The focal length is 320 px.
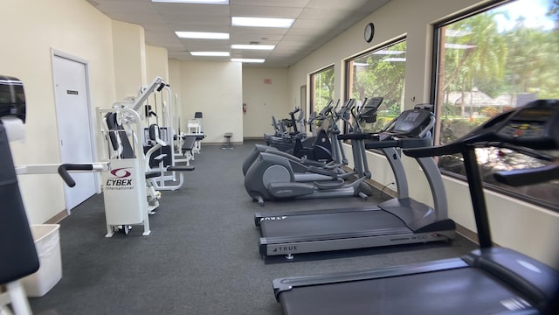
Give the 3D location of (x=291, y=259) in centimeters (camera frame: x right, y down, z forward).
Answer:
(11, 94, 297)

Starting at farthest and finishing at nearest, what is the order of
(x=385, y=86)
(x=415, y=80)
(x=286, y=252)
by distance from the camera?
1. (x=385, y=86)
2. (x=415, y=80)
3. (x=286, y=252)

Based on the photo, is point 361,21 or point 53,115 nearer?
point 53,115

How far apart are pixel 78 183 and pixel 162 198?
3.94ft

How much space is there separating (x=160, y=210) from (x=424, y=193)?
11.7 ft

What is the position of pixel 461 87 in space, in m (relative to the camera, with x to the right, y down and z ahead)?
(2.19, -0.85, 3.85)

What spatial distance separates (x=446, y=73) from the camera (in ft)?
13.4

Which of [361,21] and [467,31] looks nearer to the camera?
[467,31]

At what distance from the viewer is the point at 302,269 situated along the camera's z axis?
279 centimetres

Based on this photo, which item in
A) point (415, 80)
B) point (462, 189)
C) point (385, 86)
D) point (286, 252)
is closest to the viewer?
point (286, 252)

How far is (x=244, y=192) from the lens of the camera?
5.32 m

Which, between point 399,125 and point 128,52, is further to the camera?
point 128,52

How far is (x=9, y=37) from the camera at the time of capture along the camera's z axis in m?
3.20

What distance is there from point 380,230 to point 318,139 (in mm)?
2918

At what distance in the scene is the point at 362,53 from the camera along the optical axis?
6.34 metres

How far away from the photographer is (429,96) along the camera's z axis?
422 centimetres

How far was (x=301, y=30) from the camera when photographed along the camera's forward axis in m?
6.83

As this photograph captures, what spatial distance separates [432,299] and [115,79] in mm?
6591

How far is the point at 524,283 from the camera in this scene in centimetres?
190

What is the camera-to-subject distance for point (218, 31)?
7.02 m

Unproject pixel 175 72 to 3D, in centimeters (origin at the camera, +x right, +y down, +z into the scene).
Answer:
(-365, -298, 1120)

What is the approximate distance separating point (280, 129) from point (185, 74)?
4.75m

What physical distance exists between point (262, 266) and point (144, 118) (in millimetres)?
5132
